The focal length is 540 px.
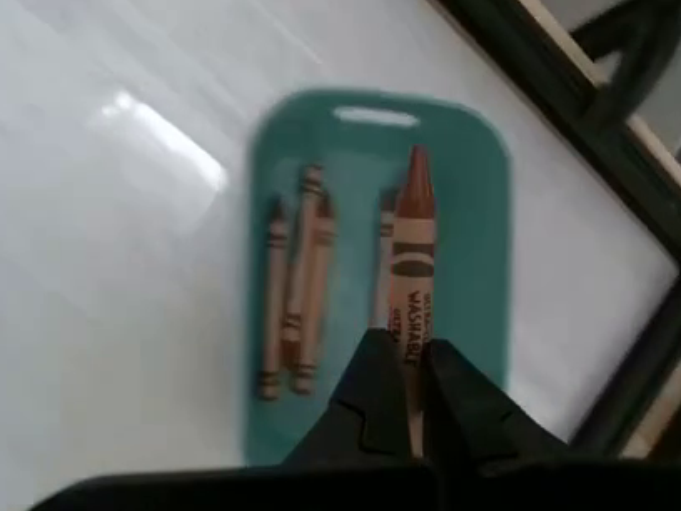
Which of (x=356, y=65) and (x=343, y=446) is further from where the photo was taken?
(x=356, y=65)

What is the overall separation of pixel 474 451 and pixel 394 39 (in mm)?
236

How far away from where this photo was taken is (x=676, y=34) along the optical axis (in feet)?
0.825

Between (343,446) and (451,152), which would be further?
(451,152)

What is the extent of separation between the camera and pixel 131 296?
0.230 metres

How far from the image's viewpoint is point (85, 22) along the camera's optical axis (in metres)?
0.238

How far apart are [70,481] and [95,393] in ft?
0.119

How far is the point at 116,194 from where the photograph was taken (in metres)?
0.233

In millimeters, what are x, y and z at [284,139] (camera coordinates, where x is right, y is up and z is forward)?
(-25, 52, 245)

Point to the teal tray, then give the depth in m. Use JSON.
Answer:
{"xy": [286, 424], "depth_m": 0.234}

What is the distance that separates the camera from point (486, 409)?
75mm

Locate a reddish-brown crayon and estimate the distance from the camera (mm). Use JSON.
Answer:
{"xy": [408, 271], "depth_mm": 103}

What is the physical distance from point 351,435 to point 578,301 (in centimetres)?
24.4

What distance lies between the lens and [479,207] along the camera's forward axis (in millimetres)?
227

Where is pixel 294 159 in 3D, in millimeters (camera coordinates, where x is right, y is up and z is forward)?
(-20, 43, 245)

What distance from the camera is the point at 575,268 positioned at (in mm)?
278

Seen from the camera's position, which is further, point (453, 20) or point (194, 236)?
point (453, 20)

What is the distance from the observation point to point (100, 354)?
0.225 meters

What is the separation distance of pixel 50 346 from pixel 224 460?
0.085 m
